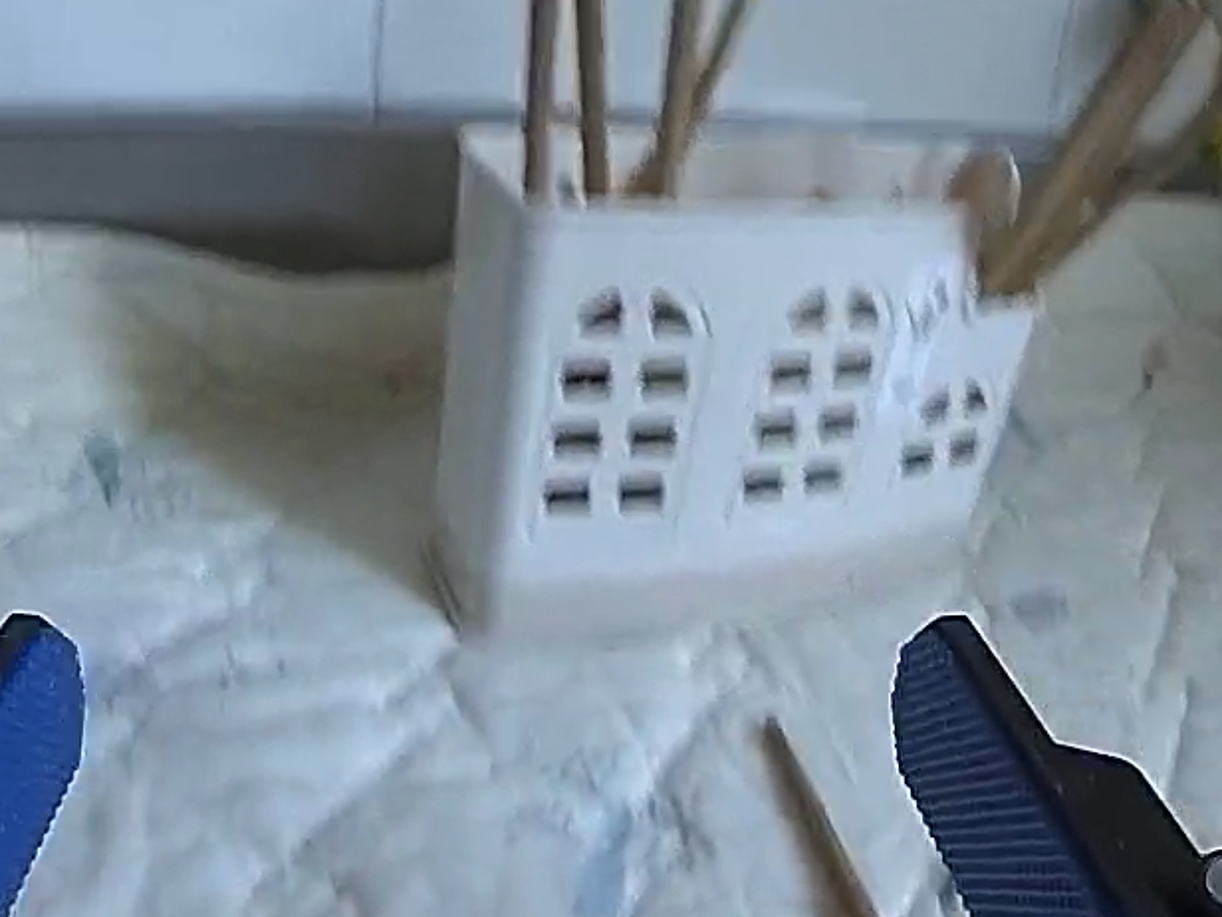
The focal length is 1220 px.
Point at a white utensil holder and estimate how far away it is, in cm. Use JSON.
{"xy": [746, 388], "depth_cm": 34.4}
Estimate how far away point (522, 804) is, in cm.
30.2
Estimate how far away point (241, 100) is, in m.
0.468
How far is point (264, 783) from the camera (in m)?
0.300
